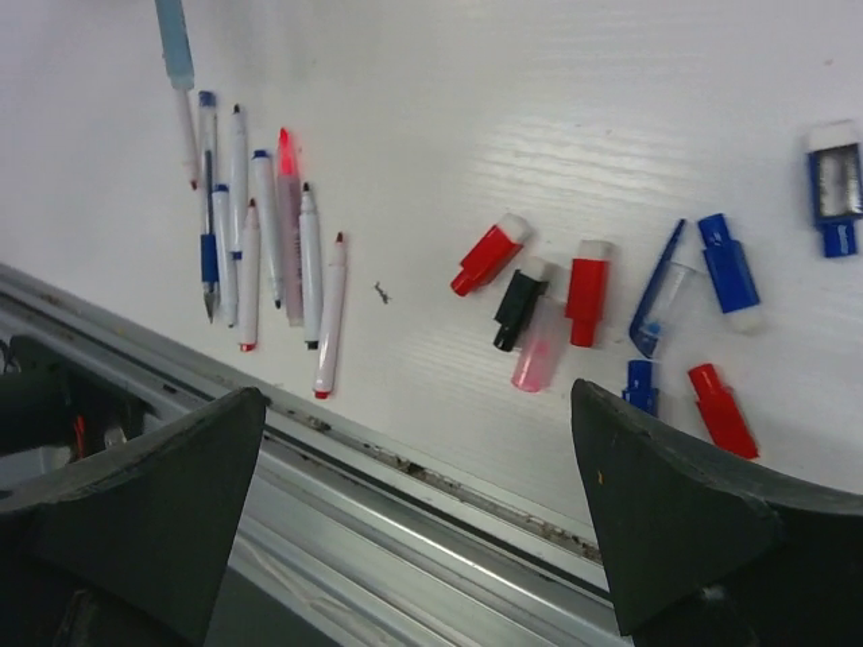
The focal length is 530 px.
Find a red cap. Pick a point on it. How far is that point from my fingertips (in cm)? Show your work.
Where the fingertips would meet: pixel (415, 396), depth ≈ 14.9 cm
Red cap: pixel (720, 414), depth ≈ 17.8 cm
Ahead = object depth - fingertip depth = 17.8 - 14.9 = 2.9 cm
Right of the fingertips ≈ 10.2 cm
Down from the fingertips ≈ 1.0 cm
Total distance = √(ahead² + right² + down²) = √(2.9² + 10.2² + 1.0²) = 10.7 cm
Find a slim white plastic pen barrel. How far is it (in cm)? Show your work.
Position in the image: (337, 270)
Opposite edges: (323, 398), (340, 232)
Size in the image = √((340 - 323)² + (398 - 232)²) = 167 px
Physical size ≈ 8.7 cm
Depth = focal length · physical size / size in the image = 530 · 8.7 / 167 = 27.6 cm
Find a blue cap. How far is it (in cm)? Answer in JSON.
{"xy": [205, 97], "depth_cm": 31.2}
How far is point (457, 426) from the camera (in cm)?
24.7
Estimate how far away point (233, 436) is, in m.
0.126
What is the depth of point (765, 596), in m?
0.063
